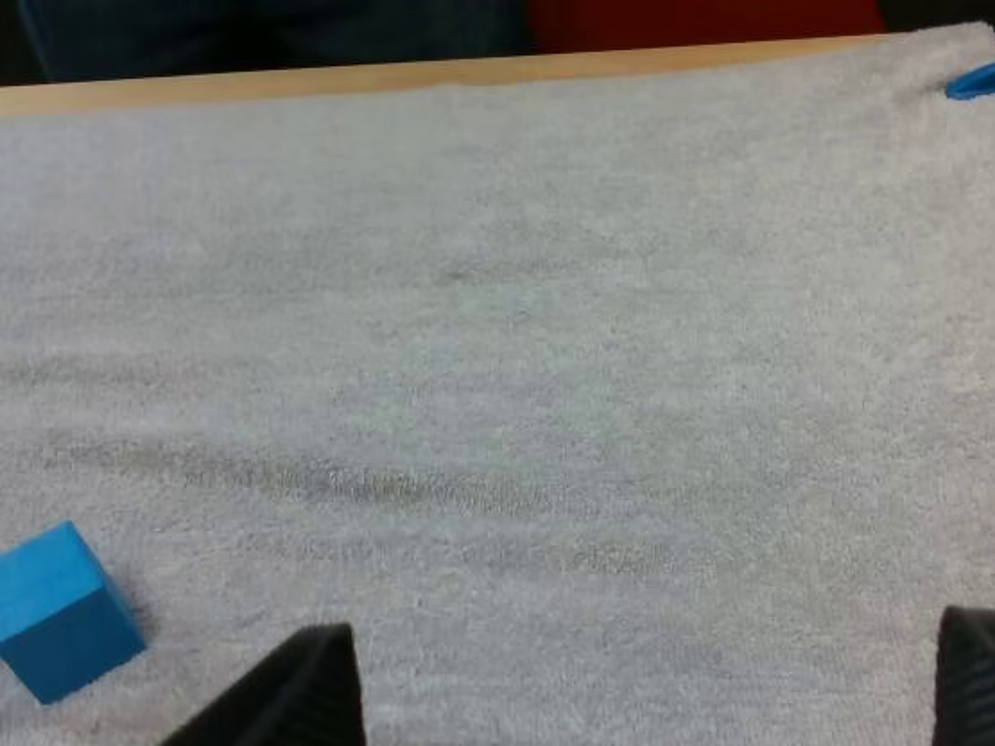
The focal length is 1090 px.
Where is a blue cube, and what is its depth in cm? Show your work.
Position in the image: (65, 619)
Opposite edges: (15, 550), (92, 679)
Apparent span = √((92 - 15)² + (679 - 550)²) = 150 px
Actual span ≈ 5.3 cm
Distance from the camera = focal length × actual span / apparent span = 1090 × 5.3 / 150 = 38.5 cm
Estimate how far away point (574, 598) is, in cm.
39.4
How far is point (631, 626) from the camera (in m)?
0.383
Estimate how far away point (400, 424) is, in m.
0.468
